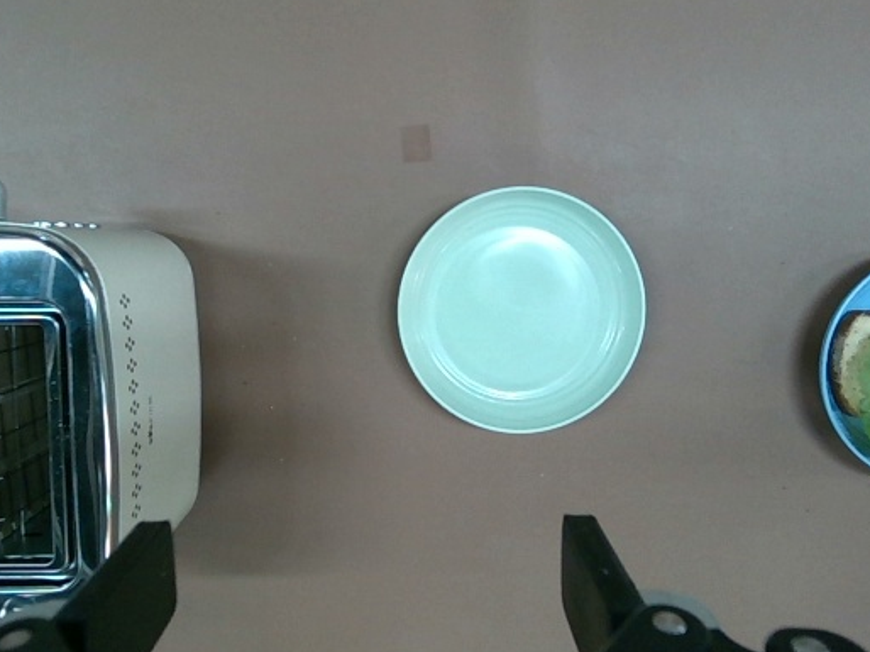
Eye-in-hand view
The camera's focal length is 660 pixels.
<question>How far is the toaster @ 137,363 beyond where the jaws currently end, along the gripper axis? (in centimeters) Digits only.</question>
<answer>24.3</answer>
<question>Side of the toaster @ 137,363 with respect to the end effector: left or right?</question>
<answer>left</answer>
